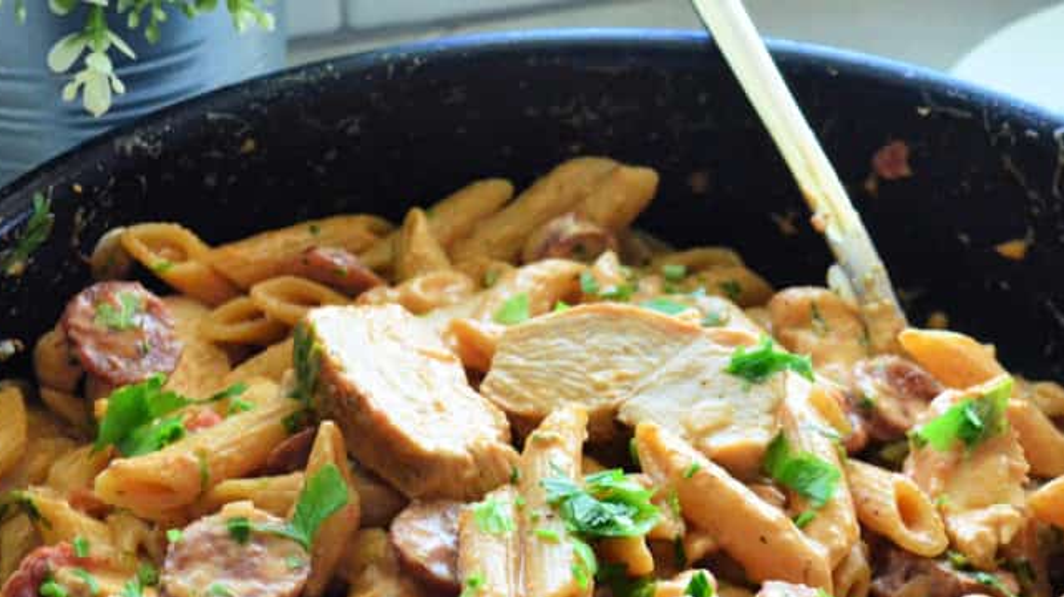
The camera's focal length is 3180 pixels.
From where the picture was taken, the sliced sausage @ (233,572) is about 58.6 cm away.
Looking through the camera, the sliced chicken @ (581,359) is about 62.9 cm away.
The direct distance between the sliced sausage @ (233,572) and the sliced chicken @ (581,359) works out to 8.7 cm.
